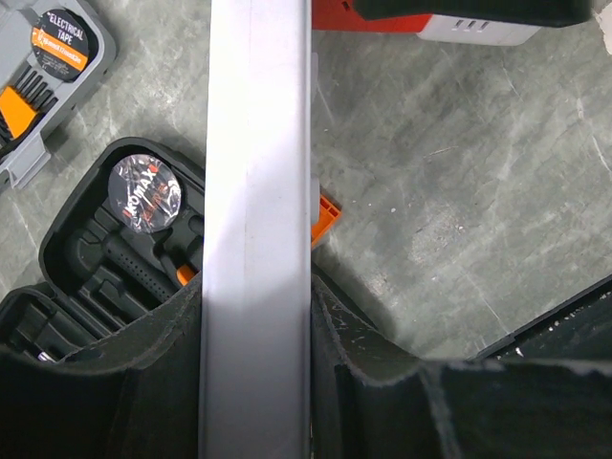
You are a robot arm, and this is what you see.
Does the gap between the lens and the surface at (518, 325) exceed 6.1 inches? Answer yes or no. yes
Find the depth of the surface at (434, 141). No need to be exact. 10 inches
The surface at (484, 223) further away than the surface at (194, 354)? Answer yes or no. yes
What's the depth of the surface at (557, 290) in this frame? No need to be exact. 11 inches
